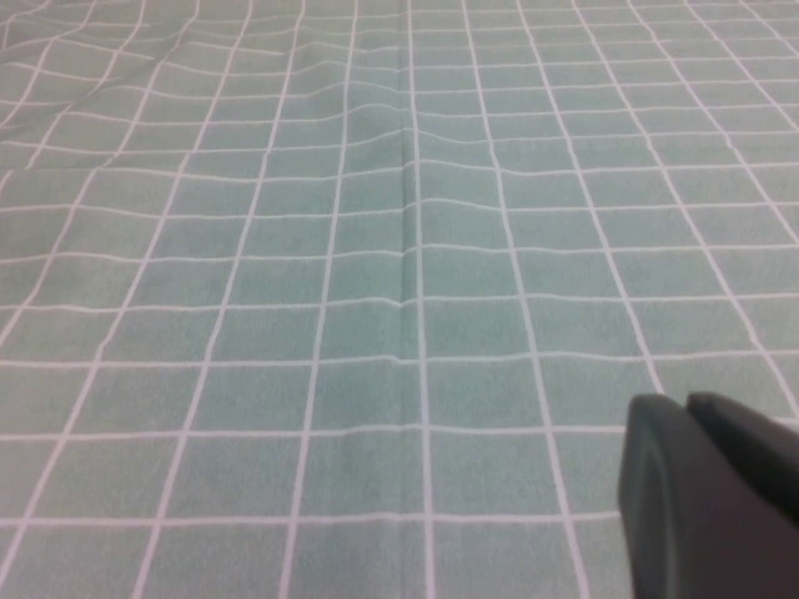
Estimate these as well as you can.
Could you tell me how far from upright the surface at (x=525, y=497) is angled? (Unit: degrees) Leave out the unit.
90
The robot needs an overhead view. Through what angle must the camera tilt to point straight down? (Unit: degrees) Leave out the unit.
51
